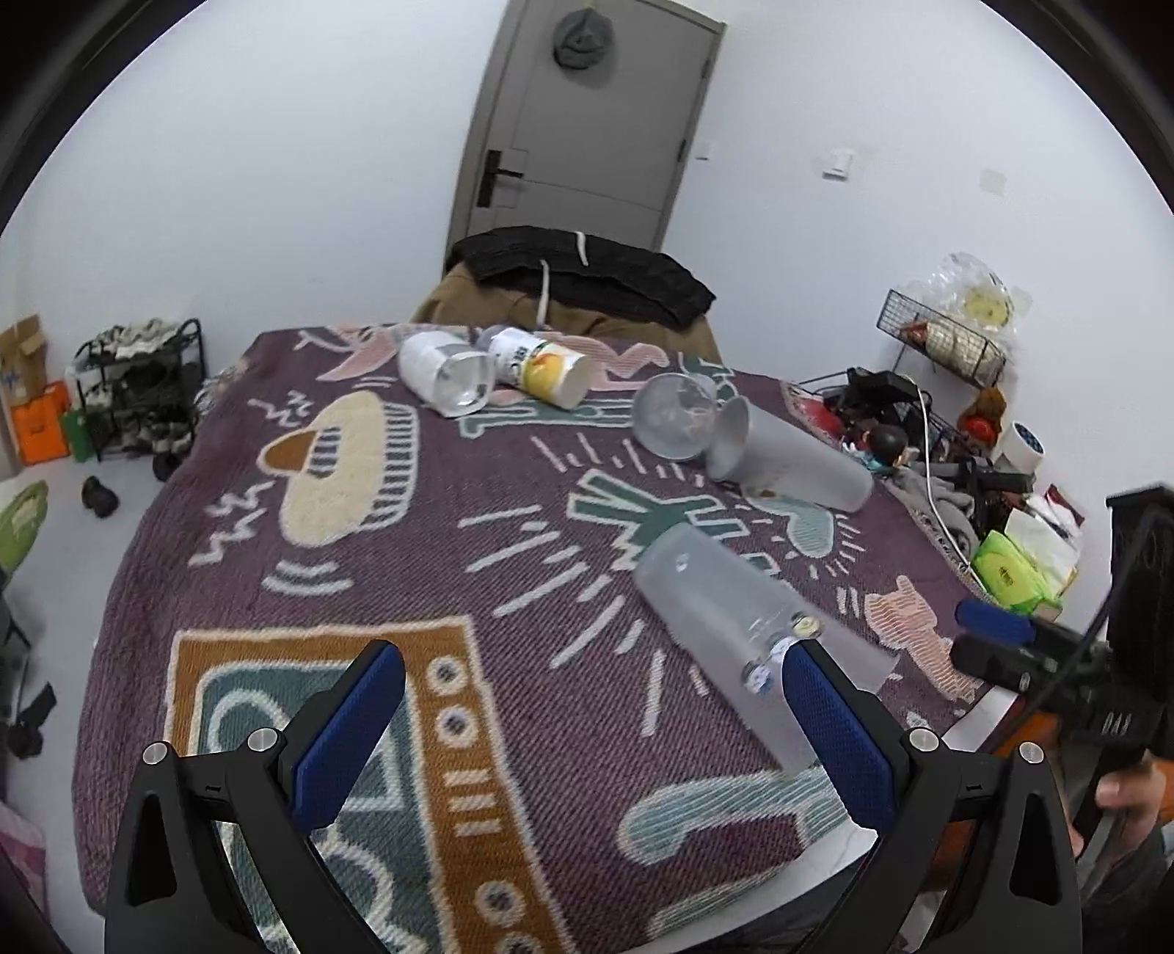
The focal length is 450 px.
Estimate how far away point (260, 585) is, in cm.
22.1
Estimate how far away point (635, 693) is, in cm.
23.7
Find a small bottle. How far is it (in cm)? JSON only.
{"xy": [544, 369], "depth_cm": 45.5}
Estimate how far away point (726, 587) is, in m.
0.240
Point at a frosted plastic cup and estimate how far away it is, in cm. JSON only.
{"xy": [760, 452], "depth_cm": 39.5}
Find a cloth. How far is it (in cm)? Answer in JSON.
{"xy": [625, 282], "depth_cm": 75.7}
